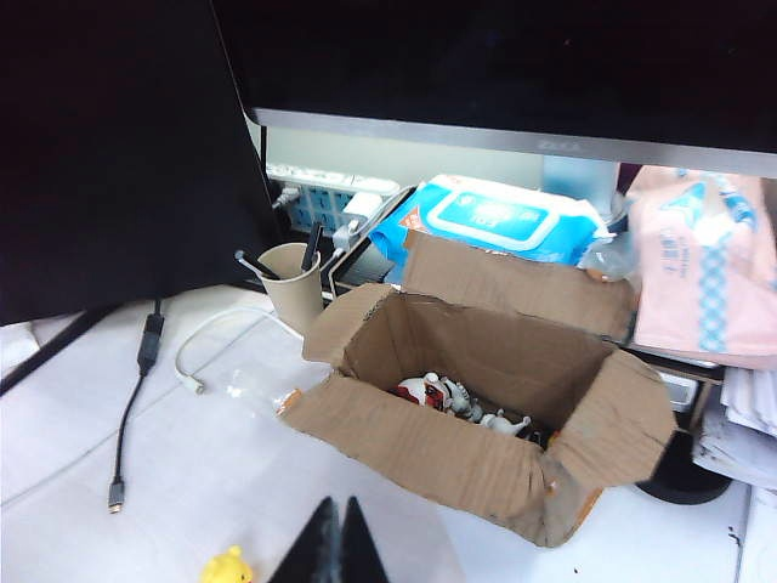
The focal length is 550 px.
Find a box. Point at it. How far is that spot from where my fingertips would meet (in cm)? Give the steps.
Where the fingertips would meet: at (343, 504), depth ≈ 9.6 cm
Box: at (516, 328), depth ≈ 45.2 cm
Forward = object depth - fingertip depth = 45.2 - 9.6 = 35.6 cm
Right of the fingertips ≈ 10.8 cm
Down from the fingertips ≈ -0.5 cm
Straight-line distance = √(forward² + right² + down²) = √(35.6² + 10.8² + (-0.5)²) = 37.2 cm
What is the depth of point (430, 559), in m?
0.451
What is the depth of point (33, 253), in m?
0.621
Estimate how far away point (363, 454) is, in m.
0.385
